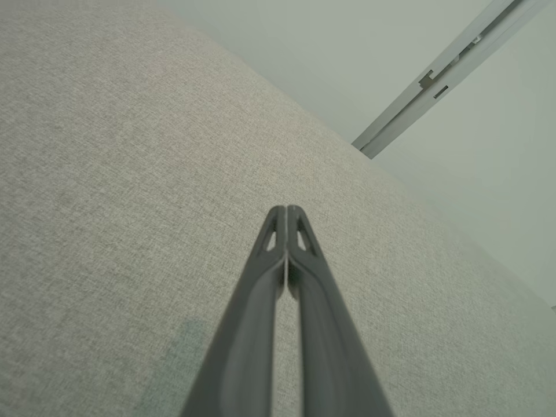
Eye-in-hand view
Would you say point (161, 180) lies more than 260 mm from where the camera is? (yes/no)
No.
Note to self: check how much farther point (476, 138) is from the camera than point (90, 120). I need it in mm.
474
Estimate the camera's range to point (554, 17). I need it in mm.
479
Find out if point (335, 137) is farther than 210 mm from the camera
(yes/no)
Yes.
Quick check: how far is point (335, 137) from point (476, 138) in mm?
478
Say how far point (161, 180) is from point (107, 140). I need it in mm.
45
